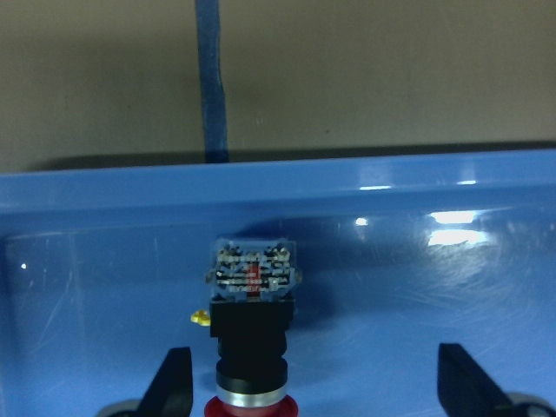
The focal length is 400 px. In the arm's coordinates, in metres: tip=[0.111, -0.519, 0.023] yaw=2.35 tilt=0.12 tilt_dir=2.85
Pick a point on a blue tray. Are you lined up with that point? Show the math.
Blue tray: pixel (426, 251)
Spot straight below the gripper: (302, 331)
Offset right in the image ≈ 0.060 m
Offset up in the image ≈ 0.035 m
Image right, in the arm's axes = (cos(yaw), sin(yaw)) = (cos(2.35), sin(2.35)) = (-0.703, 0.711)
Image up, in the arm's axes = (-sin(yaw), cos(yaw)) = (-0.711, -0.703)
Move = offset right × image right + offset up × image up = 0.060 × (-0.703, 0.711) + 0.035 × (-0.711, -0.703) = (-0.067, 0.018) m
Goal = tip + move = (0.111, -0.519) + (-0.067, 0.018) = (0.044, -0.501) m
Length of the move = √((-0.067)² + 0.018²) = 0.069 m
Lined up (within 0.02 m)? 0.069 ≥ 0.02, so no
